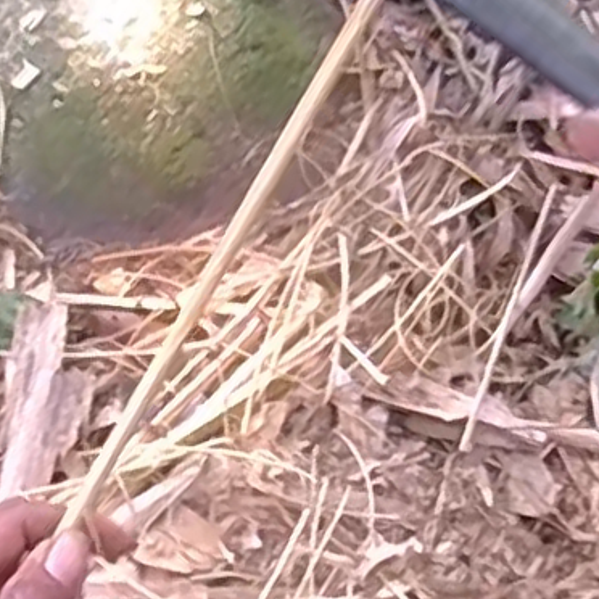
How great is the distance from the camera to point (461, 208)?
2.806ft

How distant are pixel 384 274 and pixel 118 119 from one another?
0.846 feet

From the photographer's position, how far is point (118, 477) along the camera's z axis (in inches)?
28.41

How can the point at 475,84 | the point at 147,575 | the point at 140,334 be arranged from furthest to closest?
the point at 475,84
the point at 140,334
the point at 147,575

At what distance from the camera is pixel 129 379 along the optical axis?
793 mm

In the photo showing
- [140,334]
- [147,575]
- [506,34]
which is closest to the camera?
[506,34]

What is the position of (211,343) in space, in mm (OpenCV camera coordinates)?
(-71, 36, 786)

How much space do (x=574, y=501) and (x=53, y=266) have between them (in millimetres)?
466

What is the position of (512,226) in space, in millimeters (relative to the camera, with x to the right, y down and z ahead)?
(189, -65, 865)

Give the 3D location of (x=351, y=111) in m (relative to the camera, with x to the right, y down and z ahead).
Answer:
(0.048, -0.172, 0.897)

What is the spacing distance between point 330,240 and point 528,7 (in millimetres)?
488

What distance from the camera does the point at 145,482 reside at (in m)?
0.726

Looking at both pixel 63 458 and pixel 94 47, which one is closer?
pixel 63 458

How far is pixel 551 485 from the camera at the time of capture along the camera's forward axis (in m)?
0.721

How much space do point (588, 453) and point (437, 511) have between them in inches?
5.24

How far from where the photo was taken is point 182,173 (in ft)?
2.723

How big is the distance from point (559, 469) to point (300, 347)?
0.222m

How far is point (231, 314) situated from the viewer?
2.628ft

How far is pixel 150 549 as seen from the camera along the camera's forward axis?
0.705 m

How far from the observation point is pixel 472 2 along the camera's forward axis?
0.336 meters

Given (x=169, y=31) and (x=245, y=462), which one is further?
(x=169, y=31)

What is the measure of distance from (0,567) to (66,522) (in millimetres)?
25

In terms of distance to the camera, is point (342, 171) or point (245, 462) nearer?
point (245, 462)
